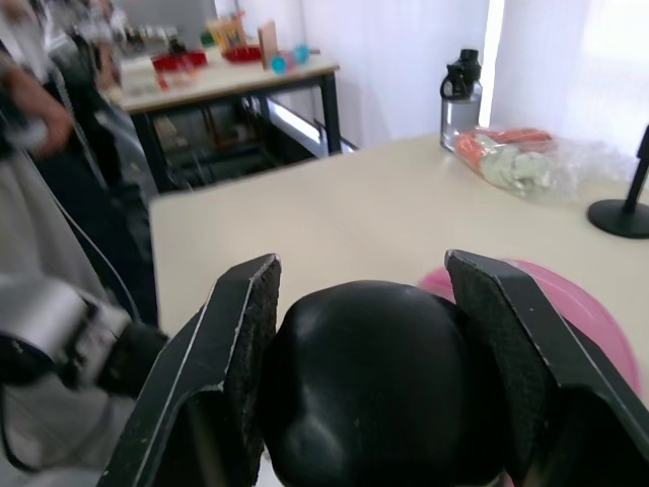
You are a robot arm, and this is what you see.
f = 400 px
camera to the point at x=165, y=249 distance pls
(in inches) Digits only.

25.7

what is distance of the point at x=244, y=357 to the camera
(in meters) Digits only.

0.067

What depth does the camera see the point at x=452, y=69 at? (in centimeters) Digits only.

76.9

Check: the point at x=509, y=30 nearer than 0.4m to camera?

no

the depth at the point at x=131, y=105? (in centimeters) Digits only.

130.8

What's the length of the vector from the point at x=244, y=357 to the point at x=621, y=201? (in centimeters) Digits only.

71.1

